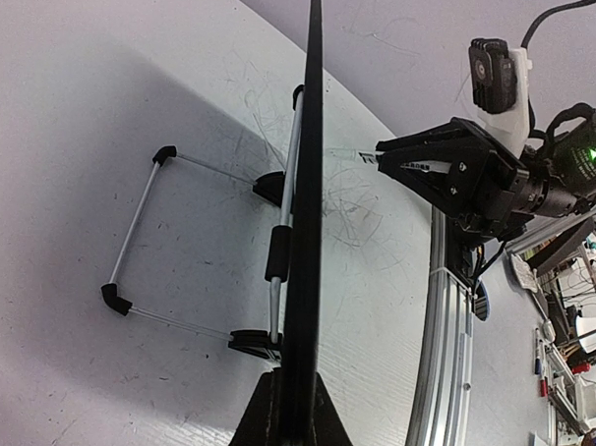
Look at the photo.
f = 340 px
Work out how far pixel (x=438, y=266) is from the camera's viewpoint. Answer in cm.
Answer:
48.5 cm
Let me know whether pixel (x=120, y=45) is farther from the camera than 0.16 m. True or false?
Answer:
True
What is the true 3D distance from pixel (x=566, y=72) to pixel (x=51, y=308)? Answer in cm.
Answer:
81.2 cm
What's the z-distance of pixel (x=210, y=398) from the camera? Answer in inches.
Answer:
8.6 in
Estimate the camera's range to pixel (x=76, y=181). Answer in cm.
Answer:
22.8 cm
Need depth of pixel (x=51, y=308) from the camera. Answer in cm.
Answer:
17.8 cm
